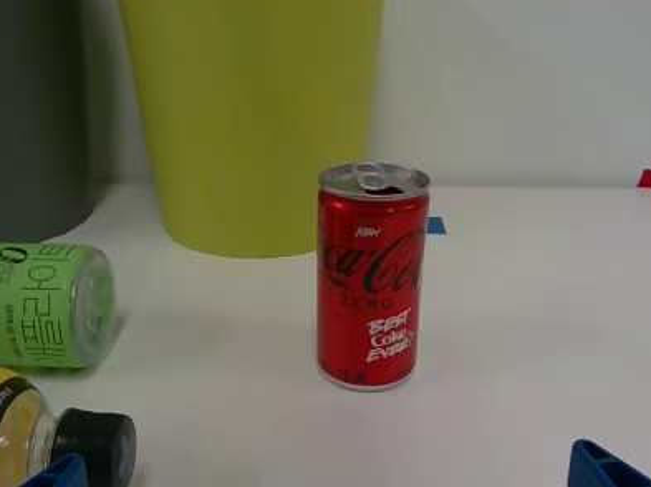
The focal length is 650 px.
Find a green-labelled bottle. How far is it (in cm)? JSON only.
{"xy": [19, 305], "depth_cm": 30.7}
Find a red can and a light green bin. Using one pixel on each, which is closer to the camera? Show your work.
Red can: at (371, 274), depth ≈ 29.6 cm
Light green bin: at (250, 70), depth ≈ 40.5 cm
Comparison: 29.6 < 40.5
Closer: red can
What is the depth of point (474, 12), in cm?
56.0
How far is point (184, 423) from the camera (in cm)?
30.6
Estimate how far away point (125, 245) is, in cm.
48.9
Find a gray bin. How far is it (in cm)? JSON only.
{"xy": [9, 80], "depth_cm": 43.2}
